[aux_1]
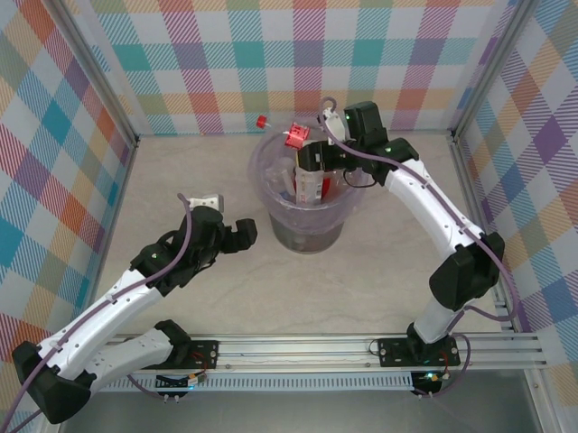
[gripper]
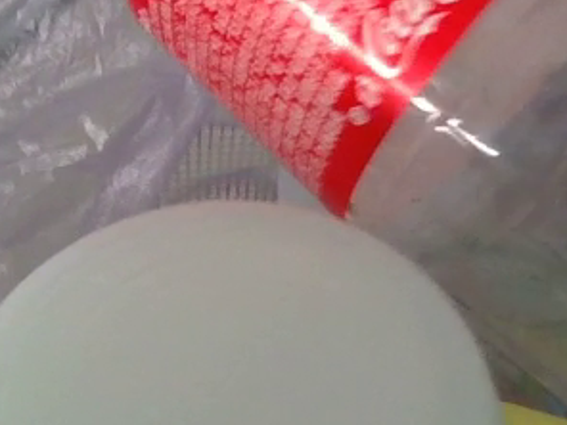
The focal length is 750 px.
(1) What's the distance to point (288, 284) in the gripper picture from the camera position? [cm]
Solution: 7.4
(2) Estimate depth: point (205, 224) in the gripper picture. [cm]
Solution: 7.9
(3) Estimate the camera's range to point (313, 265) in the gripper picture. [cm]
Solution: 7.5
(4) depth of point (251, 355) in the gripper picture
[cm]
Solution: 6.9
